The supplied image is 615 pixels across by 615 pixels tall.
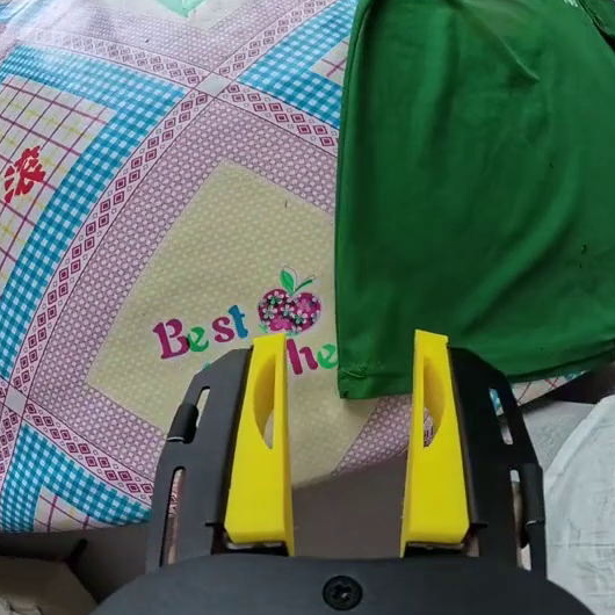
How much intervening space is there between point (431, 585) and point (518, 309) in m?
0.238

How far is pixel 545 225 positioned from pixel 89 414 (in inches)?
15.07

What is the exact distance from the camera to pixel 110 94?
20.6 centimetres

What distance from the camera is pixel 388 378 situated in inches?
8.19

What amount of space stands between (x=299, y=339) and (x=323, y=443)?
72 mm

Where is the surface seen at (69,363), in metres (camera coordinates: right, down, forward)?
(-0.169, 0.034, 0.195)

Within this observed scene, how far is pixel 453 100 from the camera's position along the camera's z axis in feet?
0.727

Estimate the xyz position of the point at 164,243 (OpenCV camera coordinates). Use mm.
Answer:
(-94, -43, 203)

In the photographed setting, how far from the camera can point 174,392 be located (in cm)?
20.2

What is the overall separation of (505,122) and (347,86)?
0.141 meters

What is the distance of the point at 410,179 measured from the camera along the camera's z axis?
8.49 inches

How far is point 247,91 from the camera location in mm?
211

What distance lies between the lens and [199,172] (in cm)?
20.6

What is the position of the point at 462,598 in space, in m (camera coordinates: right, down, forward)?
(0.024, 0.049, 0.036)

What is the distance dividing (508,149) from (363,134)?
0.423ft

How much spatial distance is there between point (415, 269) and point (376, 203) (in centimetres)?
5.3

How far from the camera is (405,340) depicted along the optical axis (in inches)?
8.40

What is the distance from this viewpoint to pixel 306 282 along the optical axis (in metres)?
0.209
